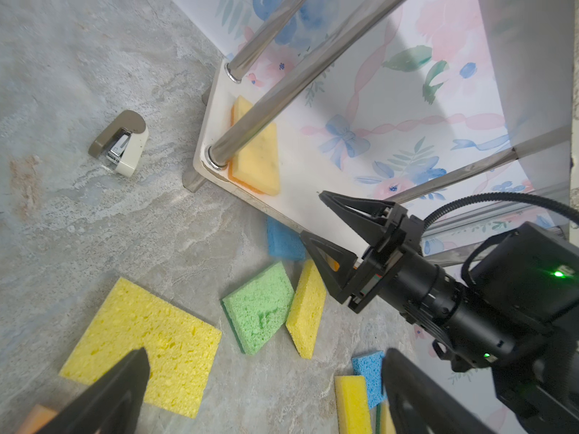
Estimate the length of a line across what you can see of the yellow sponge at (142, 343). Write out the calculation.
True size ≈ 11.9 cm
Edges: (88, 326), (211, 365)
Size in pixels = √((211 - 88)² + (365 - 326)²) = 129 px
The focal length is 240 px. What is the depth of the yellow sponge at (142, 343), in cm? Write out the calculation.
Depth = focal length · true size / size in pixels = 240 · 11.9 / 129 = 22.1 cm
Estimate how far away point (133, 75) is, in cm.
31.8
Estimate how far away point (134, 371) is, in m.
0.083
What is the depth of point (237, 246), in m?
0.349
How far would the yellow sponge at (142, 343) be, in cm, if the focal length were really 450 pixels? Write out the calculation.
Depth = focal length · true size / size in pixels = 450 · 11.9 / 129 = 41.5 cm
